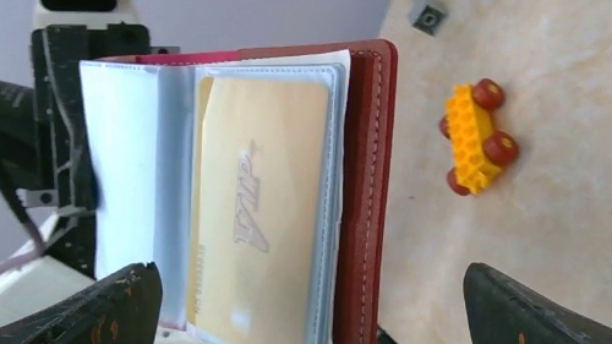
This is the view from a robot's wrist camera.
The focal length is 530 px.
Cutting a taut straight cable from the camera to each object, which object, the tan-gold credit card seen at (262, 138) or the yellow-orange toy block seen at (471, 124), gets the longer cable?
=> the yellow-orange toy block
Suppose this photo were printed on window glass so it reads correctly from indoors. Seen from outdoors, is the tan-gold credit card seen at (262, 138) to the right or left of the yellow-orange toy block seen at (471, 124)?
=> right
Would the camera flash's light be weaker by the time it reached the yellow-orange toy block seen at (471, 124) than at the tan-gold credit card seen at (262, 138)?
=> yes
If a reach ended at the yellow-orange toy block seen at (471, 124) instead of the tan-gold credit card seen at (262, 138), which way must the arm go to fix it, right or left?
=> left
